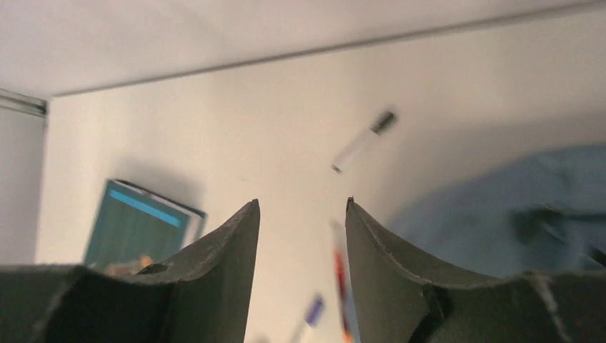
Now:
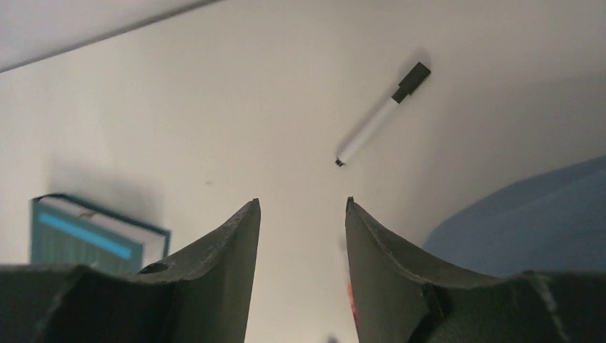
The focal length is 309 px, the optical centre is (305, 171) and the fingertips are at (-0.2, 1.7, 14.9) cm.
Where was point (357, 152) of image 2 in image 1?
[350, 163]
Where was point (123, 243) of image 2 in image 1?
[174, 214]
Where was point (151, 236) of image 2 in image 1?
[193, 214]
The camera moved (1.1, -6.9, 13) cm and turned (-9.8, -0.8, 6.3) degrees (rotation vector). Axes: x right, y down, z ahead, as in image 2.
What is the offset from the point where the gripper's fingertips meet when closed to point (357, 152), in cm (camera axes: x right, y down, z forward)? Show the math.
Same point in image 1: (350, 163)
Lens distortion: small
Corrected for the turn = (350, 163) rotated by (9.8, 0.8, -6.3) degrees = (351, 104)
Disparity in y = 104 - 152 = -48 px
Pixels from centre = 104 - 171 = -67 px
Depth = (focal length × move down - pixels from centre × move ahead) / disparity = (309 × (-6.9) - (-67) × 13) / (-48) = (-2132.1 - (-871)) / (-48) = -1261.1 / (-48) = 26.3 cm
Right of the camera = (x - centre x) × depth / focal length = (357 - 305) × 26.3 / 309 = 4.4 cm
Down from the camera = (y - centre y) × depth / focal length = (152 - 171) × 26.3 / 309 = -1.6 cm
Offset = (right, down, depth) - fingertips = (4.4, -1.6, 26.3) - (-0.2, 1.7, 14.9) = (4.6, -3.3, 11.4) cm
If I closed now, would that point be between the fingertips? no
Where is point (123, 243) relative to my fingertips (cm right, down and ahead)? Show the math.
Same point in image 1: (174, 214)
Lens distortion: small
Corrected for the turn = (174, 214) rotated by (9.8, 0.8, -6.3) degrees = (183, 174)
Disparity in y = 174 - 243 = -69 px
Pixels from centre = 174 - 171 = 3 px
Depth = (focal length × move down - pixels from centre × move ahead) / disparity = (309 × (-6.9) - 3 × 13) / (-69) = (-2132.1 - 39) / (-69) = -2171.1 / (-69) = 31.5 cm
Right of the camera ≈ -18.8 cm
Down from the camera ≈ 7.4 cm
Offset = (right, down, depth) - fingertips = (-18.8, 7.4, 31.5) - (-0.2, 1.7, 14.9) = (-18.6, 5.7, 16.6) cm
If I closed now, would that point be between the fingertips? no
